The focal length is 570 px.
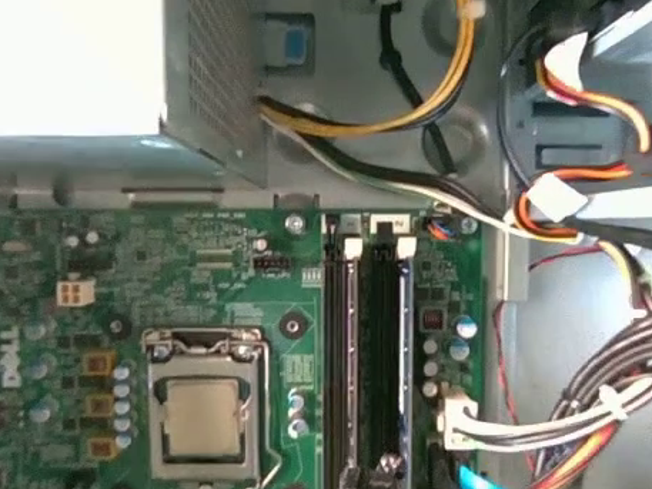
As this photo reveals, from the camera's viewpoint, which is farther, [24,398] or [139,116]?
[24,398]

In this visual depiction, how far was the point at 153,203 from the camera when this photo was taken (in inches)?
9.56

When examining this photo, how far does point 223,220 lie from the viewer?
0.241 m

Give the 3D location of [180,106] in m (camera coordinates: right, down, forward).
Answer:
(-0.028, -0.026, 0.109)

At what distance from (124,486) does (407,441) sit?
0.417 feet

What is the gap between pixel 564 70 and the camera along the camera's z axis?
0.181 metres

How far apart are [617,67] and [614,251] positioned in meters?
0.066

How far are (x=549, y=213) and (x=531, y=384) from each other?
113mm

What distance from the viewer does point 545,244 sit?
0.251 meters

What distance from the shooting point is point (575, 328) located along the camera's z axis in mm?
256

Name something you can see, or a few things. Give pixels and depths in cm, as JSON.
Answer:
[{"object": "processor socket", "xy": [206, 412], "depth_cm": 23.6}]

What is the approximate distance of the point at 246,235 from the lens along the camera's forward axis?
0.241 meters

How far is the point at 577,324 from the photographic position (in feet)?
0.838

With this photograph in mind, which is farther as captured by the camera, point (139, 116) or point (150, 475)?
point (150, 475)

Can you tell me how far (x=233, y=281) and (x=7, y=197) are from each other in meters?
0.105

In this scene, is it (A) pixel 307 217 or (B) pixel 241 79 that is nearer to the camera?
(B) pixel 241 79

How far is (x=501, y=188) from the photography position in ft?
0.816

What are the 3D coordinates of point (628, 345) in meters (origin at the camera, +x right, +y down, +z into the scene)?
(0.102, 0.034, 0.186)
